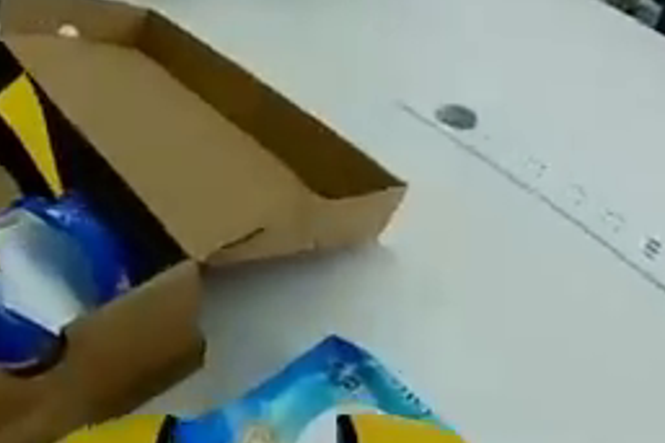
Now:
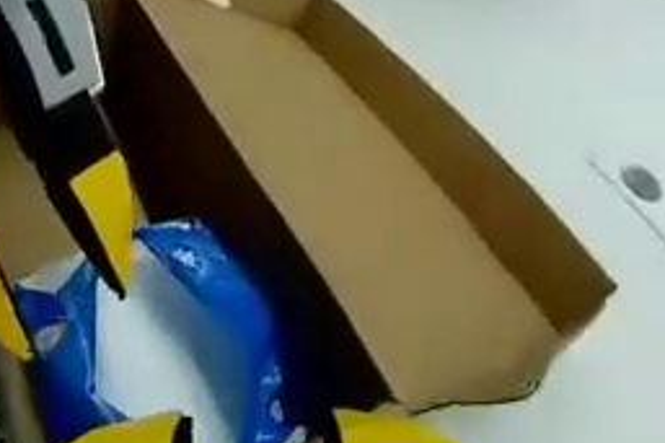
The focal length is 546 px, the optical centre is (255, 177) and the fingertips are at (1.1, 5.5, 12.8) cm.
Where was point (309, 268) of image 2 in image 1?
[143, 209]
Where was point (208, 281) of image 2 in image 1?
[70, 226]
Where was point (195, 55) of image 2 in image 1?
[51, 77]
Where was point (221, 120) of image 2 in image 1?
[75, 121]
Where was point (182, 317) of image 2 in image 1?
[53, 253]
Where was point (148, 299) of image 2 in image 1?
[27, 247]
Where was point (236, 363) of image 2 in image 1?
[94, 276]
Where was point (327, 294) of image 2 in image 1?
[157, 223]
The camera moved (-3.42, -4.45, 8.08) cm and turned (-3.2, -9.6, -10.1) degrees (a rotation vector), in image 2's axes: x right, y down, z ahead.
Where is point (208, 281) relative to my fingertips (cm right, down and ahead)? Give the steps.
Same point in image 1: (70, 226)
Lens distortion: small
Without the rotation = (70, 226) rotated by (3.2, 9.6, 10.1) degrees = (164, 170)
Disparity in y = 170 - 281 = -111 px
Pixels from centre = 170 - 177 = -7 px
Depth = (focal length * move down - pixels from centre * move ahead) / disparity = (546 * (-4.45) - (-7) * 8.08) / (-111) = (-2429.7 - (-56.56)) / (-111) = -2373.14 / (-111) = 21.4 cm
Right of the camera = (x - centre x) * depth / focal length = (208 - 255) * 21.4 / 546 = -1.8 cm
Down from the camera = (y - centre y) * depth / focal length = (281 - 177) * 21.4 / 546 = 4.1 cm
From the fingertips = (right, down, depth) - fingertips = (-1.8, 4.1, 21.4) - (1.1, 5.5, 12.8) = (-2.9, -1.4, 8.6) cm
Between the fingers? no
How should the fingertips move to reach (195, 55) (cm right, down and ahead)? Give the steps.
Same point in image 1: (51, 77)
Lens distortion: too large to triangulate
Depth: about 27.4 cm
Right of the camera = (x - centre x) * depth / focal length = (195 - 255) * 27.4 / 546 = -3.0 cm
Down from the camera = (y - centre y) * depth / focal length = (55 - 177) * 27.4 / 546 = -6.1 cm
From the fingertips = (right, down, depth) - fingertips = (-3.0, -6.1, 27.4) - (1.1, 5.5, 12.8) = (-4.1, -11.6, 14.6) cm
Between the fingers? no
